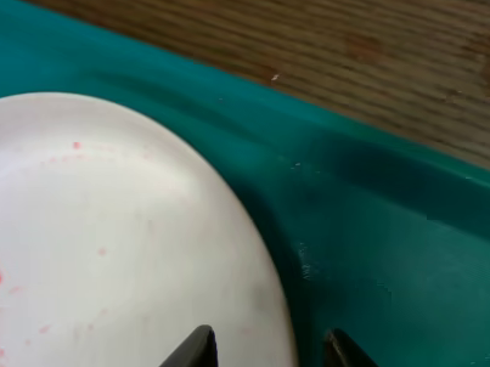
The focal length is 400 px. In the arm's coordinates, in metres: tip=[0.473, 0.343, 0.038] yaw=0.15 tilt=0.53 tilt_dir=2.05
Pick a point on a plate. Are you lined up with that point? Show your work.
Plate: pixel (72, 243)
Spot straight below the gripper: (286, 321)
Error right in the image ≈ -0.082 m
Error up in the image ≈ 0.024 m
Image right, in the arm's axes = (cos(yaw), sin(yaw)) = (cos(0.15), sin(0.15)) = (0.989, 0.149)
Image up, in the arm's axes = (-sin(yaw), cos(yaw)) = (-0.149, 0.989)
Move = error right * image right + error up * image up = -0.082 * (0.989, 0.149) + 0.024 * (-0.149, 0.989) = (-0.085, 0.012) m
Goal = tip + move = (0.473, 0.343) + (-0.085, 0.012) = (0.388, 0.355) m
Distance to move = sqrt((-0.085)^2 + 0.012^2) = 0.086 m
Lined up (within 0.02 m)? 0.086 >= 0.02, so no
